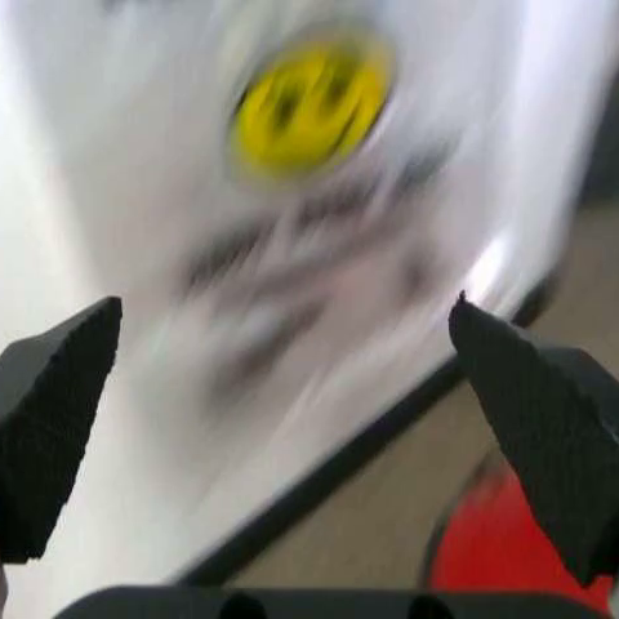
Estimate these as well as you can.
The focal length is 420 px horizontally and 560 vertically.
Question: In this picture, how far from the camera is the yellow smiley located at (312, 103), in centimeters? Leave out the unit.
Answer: 26.5

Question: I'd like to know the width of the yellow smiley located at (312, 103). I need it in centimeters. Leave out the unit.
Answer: 8.3

